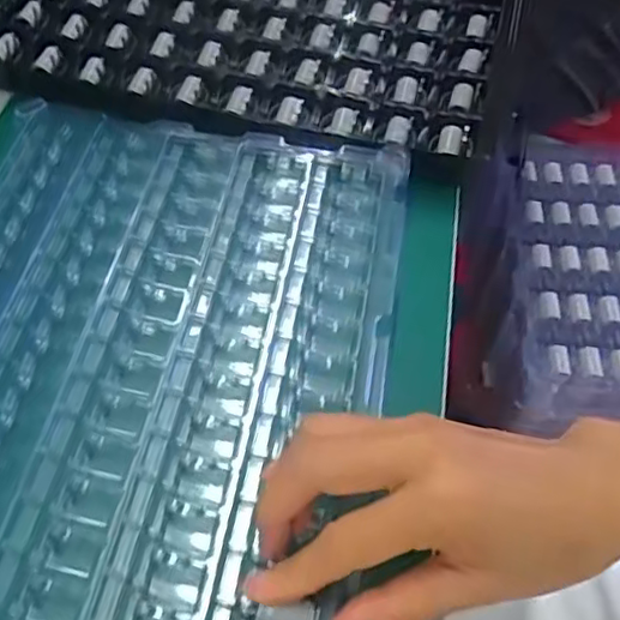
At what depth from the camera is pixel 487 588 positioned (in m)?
0.27

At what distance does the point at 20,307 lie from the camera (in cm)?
34.8

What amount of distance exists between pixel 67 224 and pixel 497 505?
10.01 inches

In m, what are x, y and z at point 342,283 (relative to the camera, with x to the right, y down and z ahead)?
(0.016, -0.014, 0.370)

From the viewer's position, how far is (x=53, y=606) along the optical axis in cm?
27.7

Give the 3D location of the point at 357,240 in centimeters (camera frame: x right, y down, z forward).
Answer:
(2.5, -3.7, 38.4)

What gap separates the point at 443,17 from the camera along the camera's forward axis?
1.578 feet

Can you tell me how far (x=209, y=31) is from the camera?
0.47 m

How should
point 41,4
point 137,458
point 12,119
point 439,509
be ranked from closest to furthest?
point 439,509
point 137,458
point 12,119
point 41,4

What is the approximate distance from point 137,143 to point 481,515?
0.911 feet

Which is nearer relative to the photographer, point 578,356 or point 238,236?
point 238,236

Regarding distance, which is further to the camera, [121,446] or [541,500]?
[121,446]

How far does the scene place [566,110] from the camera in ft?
2.80

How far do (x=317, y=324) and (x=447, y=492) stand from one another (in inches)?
4.75

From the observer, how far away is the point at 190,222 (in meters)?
0.39

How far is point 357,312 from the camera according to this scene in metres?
0.36

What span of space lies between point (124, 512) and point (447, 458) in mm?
133

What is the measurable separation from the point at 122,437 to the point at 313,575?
0.10 m

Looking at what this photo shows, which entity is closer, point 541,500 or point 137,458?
point 541,500

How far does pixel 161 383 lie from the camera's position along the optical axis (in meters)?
0.33

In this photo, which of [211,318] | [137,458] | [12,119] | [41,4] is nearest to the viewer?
[137,458]

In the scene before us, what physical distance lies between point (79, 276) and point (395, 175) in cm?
17.8

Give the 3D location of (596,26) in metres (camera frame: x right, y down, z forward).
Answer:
(0.299, -0.296, 0.760)
